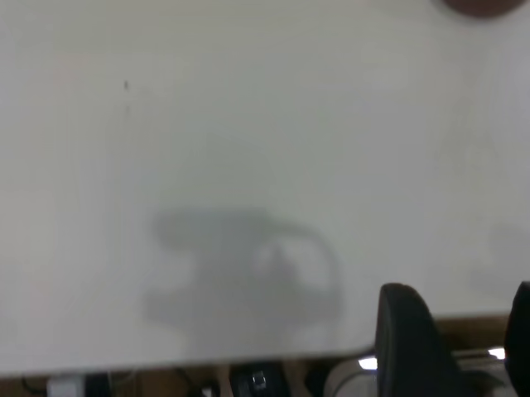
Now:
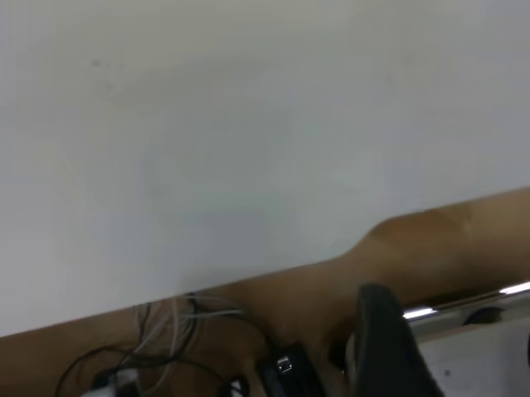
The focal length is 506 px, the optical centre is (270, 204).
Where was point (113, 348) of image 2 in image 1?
hidden
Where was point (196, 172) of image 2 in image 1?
[217, 232]
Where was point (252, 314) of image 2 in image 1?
hidden
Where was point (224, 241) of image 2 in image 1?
[236, 313]
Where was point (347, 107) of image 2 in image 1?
[390, 188]
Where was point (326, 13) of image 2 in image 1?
[385, 82]
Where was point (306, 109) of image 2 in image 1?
[346, 183]
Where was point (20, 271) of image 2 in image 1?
[10, 309]
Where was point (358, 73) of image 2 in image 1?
[408, 153]
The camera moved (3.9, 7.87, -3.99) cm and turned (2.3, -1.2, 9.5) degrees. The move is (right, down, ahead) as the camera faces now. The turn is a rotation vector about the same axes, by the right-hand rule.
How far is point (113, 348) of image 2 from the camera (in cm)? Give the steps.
In image 1: hidden, so can't triangulate
Estimated depth ~ 136.5 cm
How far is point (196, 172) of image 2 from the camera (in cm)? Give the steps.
In image 1: (217, 232)
Lens distortion: small
Corrected for the turn = (217, 232) rotated by (-2.3, 1.2, -9.5) degrees = (235, 260)
Disparity in y = 260 - 172 = 88 px
Pixels from centre = 260 - 204 = 56 px
Depth = (focal length * move down - pixels from centre * move ahead) / disparity = (506 * 7.87 - 56 * (-3.99)) / 88 = (3982.22 - (-223.44)) / 88 = 4205.66 / 88 = 47.8 cm
